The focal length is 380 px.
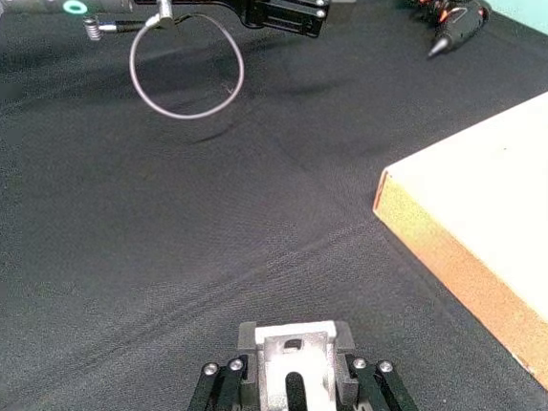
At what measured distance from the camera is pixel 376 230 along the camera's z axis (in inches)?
9.76

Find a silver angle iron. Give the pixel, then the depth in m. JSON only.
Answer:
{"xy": [295, 363], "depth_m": 0.159}

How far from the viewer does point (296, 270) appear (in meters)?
0.23

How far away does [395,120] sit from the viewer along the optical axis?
324mm

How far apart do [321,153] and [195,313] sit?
0.16 metres

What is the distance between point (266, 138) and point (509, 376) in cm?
22.2

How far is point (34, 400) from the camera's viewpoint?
182 mm

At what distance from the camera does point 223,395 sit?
121 mm

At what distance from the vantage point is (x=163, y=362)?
194 millimetres

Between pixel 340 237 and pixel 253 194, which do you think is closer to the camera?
pixel 340 237

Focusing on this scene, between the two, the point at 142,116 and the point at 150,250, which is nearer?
the point at 150,250

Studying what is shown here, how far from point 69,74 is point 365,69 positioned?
293 millimetres

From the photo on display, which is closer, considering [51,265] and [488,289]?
[488,289]

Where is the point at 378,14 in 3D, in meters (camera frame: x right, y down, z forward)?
(0.125, -0.230, 0.453)

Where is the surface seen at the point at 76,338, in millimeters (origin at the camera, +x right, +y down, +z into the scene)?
(-108, 73, 201)

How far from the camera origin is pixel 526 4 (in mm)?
581

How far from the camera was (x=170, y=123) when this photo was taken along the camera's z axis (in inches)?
12.49

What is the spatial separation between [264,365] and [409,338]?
0.09m
